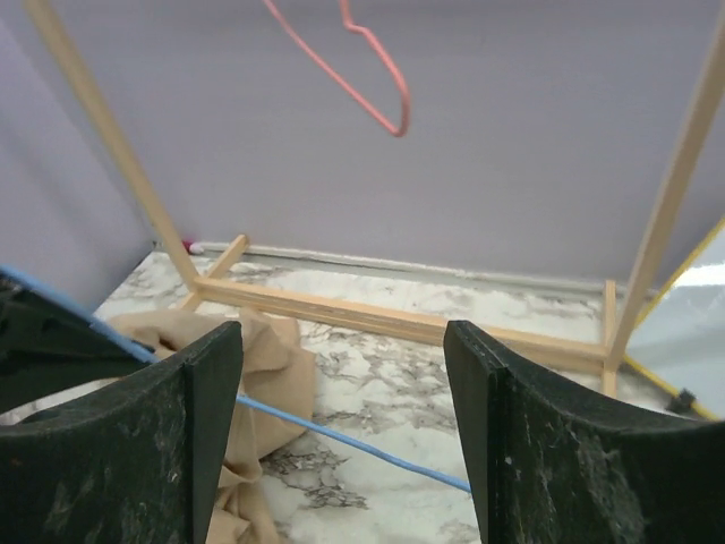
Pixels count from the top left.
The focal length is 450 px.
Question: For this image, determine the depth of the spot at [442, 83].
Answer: 504 mm, roughly.

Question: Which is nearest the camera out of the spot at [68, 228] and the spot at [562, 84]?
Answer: The spot at [562, 84] is closer to the camera.

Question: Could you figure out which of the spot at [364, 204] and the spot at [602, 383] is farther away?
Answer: The spot at [364, 204], I'd say.

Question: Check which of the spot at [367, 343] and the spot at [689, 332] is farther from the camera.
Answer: That would be the spot at [367, 343].

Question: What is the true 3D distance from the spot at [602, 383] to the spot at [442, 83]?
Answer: Roughly 382 mm in a straight line.

